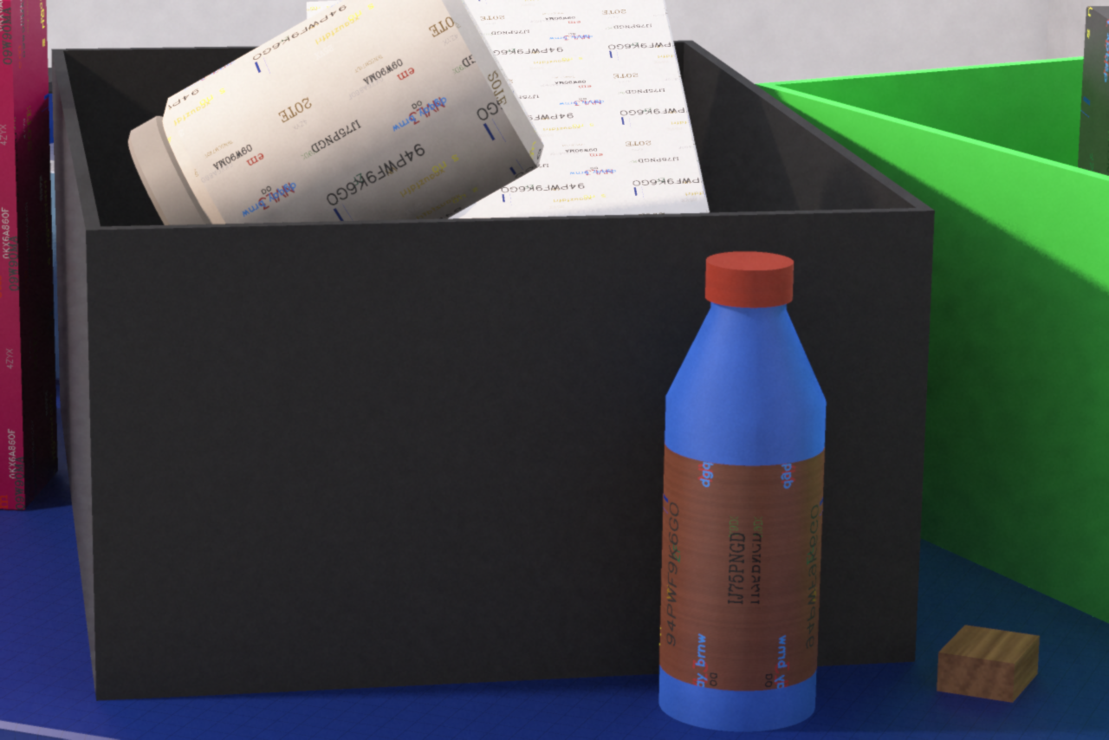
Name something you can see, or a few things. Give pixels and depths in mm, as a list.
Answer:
- bottle (742, 509): 1116 mm

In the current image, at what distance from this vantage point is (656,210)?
4.212 ft

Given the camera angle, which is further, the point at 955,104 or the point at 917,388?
the point at 955,104

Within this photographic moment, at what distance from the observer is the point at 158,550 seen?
1147mm

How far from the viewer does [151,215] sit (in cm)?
151.7

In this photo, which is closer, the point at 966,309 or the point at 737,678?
the point at 737,678

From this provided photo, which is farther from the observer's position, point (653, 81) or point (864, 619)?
point (653, 81)

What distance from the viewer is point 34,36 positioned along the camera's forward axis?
4.472 feet

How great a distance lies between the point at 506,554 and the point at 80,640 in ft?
0.56

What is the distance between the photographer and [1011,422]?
4.246 ft

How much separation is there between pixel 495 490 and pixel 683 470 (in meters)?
0.08

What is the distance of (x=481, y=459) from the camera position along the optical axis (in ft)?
3.81

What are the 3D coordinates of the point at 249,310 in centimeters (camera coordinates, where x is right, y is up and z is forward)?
(-10.6, 2.1, 113.1)

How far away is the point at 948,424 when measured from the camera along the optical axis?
1.33 m

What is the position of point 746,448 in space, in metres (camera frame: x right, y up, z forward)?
(0.065, -0.027, 1.110)

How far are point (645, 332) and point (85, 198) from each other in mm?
205

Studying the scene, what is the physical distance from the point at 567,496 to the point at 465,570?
1.77 inches

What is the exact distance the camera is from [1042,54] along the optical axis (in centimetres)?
544.1
